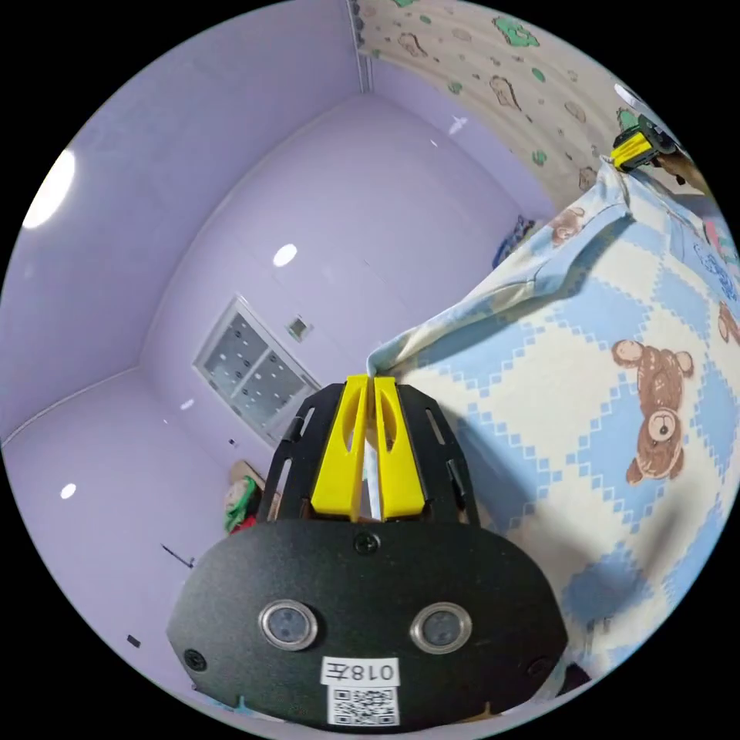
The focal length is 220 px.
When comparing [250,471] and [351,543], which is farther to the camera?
[250,471]

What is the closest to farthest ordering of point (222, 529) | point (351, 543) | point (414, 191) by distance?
point (351, 543) < point (414, 191) < point (222, 529)

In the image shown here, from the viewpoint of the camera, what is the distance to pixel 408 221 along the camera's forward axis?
1.461 metres

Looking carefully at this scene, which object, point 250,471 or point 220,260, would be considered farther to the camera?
point 250,471

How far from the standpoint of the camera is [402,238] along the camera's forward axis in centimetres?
150.7

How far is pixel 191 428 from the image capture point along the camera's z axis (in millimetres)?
2170

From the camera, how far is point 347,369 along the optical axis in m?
1.848

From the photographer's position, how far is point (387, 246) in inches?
60.26

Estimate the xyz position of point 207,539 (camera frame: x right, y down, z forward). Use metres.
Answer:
(-1.827, 1.813, 1.541)

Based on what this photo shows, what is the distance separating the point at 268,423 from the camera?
2.103 metres

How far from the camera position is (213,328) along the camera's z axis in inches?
69.49

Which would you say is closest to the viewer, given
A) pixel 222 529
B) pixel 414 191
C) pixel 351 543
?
pixel 351 543

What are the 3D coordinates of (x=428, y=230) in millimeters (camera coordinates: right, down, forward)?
(446, -1163, 1478)

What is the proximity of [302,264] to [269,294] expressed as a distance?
0.379 metres

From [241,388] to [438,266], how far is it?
215.8 centimetres

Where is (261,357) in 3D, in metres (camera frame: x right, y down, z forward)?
(-1.029, -0.176, 1.857)

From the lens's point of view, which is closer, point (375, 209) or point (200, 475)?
point (375, 209)

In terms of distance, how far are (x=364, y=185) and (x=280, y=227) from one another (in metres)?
0.779

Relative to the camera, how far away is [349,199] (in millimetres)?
1405

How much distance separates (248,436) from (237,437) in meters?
0.176

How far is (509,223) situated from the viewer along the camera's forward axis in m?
1.386

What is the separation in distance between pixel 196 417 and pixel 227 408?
588mm

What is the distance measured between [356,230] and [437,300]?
86.3 cm
